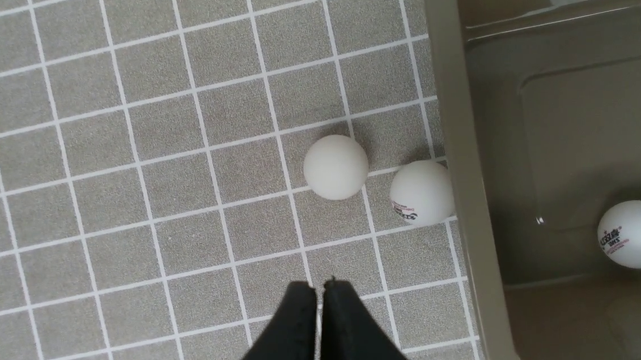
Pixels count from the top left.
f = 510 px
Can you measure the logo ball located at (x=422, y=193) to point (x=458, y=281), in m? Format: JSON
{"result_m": 0.073}

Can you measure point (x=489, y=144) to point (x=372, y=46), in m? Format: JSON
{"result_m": 0.097}

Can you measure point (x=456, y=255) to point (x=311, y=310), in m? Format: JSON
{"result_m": 0.249}

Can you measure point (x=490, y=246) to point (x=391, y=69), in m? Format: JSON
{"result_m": 0.141}

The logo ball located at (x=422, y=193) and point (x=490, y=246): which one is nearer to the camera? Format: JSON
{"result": "point (x=490, y=246)"}

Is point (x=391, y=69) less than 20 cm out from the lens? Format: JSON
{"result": false}

